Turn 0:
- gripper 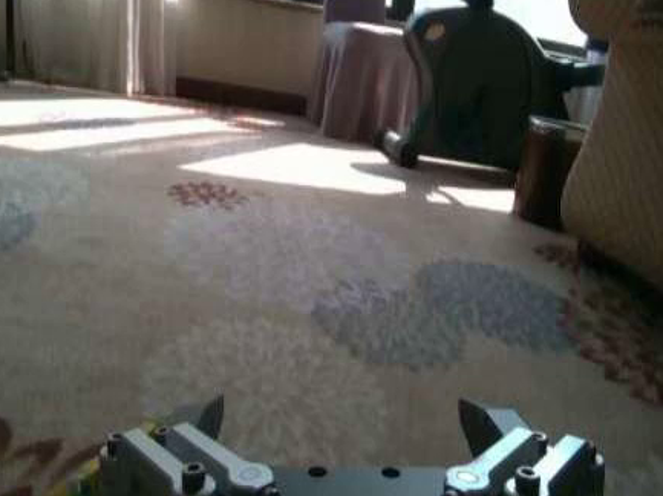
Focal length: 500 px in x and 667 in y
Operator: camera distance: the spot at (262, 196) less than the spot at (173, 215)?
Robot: No.
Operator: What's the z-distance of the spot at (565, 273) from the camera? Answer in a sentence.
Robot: Judging by eye, the spot at (565, 273) is 1.29 metres from the camera.
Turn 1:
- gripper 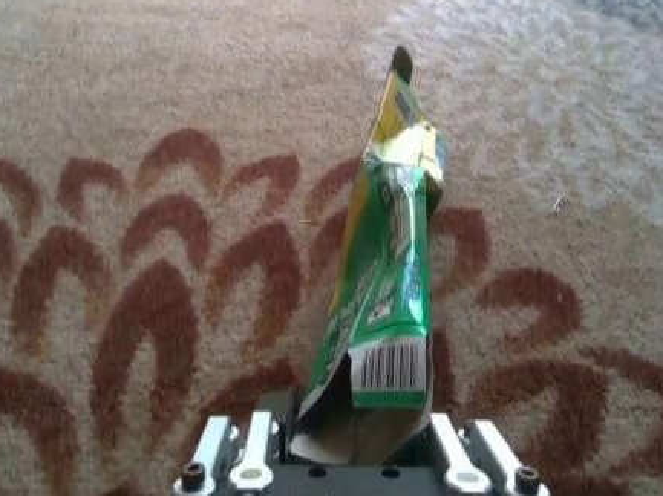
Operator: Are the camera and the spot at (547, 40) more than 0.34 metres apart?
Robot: Yes.
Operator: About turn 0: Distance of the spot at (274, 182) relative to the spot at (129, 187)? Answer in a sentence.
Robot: As the crow flies, the spot at (129, 187) to the spot at (274, 182) is 0.45 metres.
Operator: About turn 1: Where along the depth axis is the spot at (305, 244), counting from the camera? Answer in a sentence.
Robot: From where the picture was taken, the spot at (305, 244) is about 0.29 metres away.
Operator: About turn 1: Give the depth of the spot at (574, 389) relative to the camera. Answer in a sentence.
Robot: The estimated depth of the spot at (574, 389) from the camera is 0.24 metres.
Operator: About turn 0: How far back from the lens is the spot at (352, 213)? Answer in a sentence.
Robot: The range from the camera to the spot at (352, 213) is 1.44 metres.
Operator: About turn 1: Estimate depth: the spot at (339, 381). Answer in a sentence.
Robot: The estimated depth of the spot at (339, 381) from the camera is 0.18 metres.
